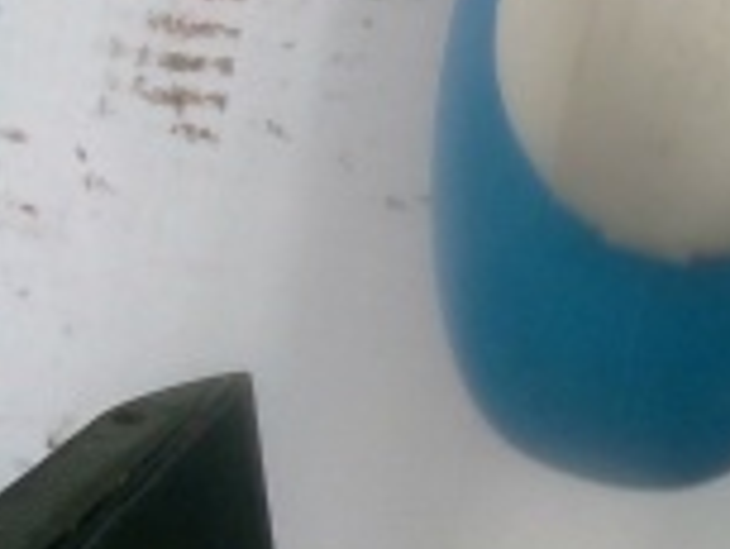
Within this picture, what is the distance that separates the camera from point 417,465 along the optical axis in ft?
1.18

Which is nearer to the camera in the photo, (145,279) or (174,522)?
(174,522)

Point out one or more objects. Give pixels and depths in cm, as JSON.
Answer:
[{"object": "white cap", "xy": [689, 11], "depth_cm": 7.7}]

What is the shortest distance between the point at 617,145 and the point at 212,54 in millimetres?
293

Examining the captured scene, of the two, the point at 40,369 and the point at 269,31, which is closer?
the point at 269,31

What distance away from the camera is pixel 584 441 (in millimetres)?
124

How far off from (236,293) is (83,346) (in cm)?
5.5

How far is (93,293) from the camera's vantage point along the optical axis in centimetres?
37.8

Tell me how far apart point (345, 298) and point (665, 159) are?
280 mm

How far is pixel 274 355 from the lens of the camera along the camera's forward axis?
36.7 cm

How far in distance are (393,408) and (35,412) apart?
0.399 feet

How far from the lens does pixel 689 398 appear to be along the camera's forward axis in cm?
11.0

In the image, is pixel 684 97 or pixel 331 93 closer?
pixel 684 97

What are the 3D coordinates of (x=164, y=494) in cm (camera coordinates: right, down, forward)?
(-1.5, 1.7, 8.5)

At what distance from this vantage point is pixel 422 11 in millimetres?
348

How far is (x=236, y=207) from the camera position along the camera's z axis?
365 millimetres

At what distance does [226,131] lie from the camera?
0.36 meters

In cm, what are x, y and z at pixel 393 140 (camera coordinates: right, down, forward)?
(1.1, -4.4, 35.3)
